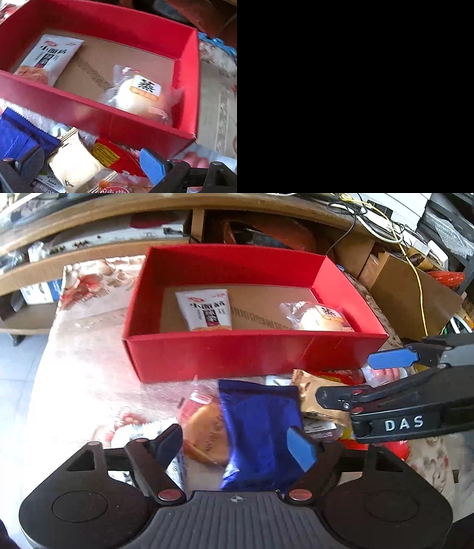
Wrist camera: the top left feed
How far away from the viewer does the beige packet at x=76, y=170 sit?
Depth: 16.8cm.

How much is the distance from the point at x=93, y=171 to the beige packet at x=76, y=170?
approx 1.7cm

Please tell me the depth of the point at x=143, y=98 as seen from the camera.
The depth is 20.6cm.

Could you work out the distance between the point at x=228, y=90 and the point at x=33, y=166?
roughly 31.1cm

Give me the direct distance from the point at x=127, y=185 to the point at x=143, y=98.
Just about 9.3cm.

